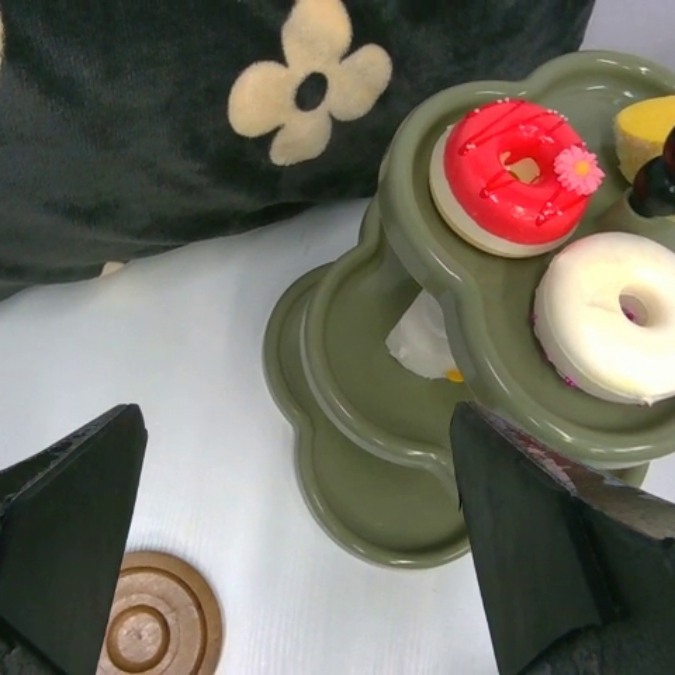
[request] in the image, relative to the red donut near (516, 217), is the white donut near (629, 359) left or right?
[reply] right
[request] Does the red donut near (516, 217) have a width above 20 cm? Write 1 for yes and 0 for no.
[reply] 0
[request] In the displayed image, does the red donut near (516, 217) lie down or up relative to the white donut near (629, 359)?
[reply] up
